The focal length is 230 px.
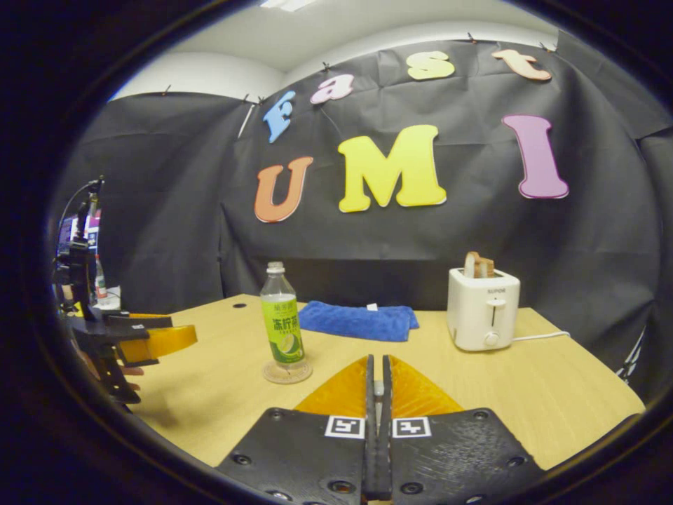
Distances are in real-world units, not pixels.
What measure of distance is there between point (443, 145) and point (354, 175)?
1.072 ft

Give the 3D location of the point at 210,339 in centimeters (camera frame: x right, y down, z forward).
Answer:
(-34.3, 24.1, 49.7)

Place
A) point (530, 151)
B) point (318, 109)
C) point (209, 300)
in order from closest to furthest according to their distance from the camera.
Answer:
point (530, 151) → point (318, 109) → point (209, 300)

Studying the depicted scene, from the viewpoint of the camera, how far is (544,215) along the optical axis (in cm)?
43.3

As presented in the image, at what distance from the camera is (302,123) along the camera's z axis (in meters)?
0.963

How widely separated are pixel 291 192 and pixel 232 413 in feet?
2.941

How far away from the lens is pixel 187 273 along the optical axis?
3.375 feet

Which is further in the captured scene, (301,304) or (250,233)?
(250,233)

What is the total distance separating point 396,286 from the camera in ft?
2.313

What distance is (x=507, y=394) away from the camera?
19.6cm

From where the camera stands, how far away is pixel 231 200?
1.162m

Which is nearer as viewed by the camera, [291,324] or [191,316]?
[291,324]

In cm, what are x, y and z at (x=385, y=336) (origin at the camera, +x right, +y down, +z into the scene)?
(10.9, 21.9, 49.3)

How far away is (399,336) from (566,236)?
569mm

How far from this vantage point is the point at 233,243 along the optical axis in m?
1.156

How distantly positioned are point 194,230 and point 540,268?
1.492 m

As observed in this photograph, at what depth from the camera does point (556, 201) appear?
40.3 cm

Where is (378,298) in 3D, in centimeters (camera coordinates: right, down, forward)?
(14.0, 17.1, 74.4)

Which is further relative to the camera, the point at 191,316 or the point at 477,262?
the point at 191,316

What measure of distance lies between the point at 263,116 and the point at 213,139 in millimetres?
340

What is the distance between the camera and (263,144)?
111.0cm

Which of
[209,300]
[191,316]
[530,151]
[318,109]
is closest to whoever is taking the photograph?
[530,151]

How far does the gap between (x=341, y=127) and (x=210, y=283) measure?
3.500ft
